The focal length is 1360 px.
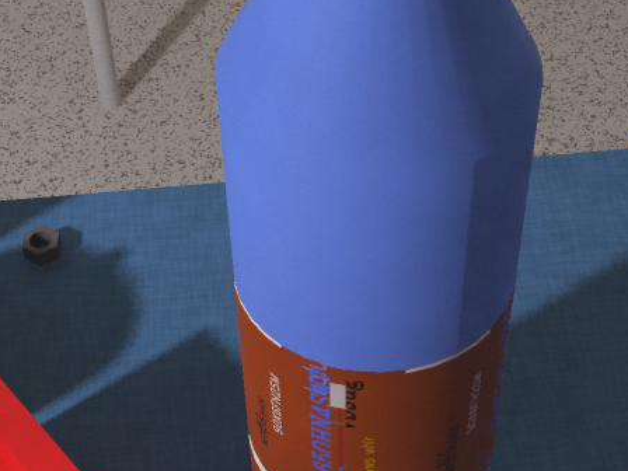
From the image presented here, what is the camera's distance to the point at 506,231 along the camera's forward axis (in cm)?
37.6

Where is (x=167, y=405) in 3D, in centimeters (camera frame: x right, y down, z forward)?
(-6.2, 7.2, 57.7)

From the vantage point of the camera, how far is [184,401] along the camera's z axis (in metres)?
0.58

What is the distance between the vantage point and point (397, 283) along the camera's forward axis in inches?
14.39

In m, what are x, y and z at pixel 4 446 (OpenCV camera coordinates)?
(-0.108, 0.074, 0.478)

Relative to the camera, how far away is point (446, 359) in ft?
1.30

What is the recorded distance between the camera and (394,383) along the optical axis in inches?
15.66

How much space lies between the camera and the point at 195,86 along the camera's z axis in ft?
6.47

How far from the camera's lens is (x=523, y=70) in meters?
0.35

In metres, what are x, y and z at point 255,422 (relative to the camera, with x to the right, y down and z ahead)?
(-0.019, 0.062, 0.453)

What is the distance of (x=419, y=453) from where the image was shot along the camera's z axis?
0.43 m

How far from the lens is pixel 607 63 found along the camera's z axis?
1990mm
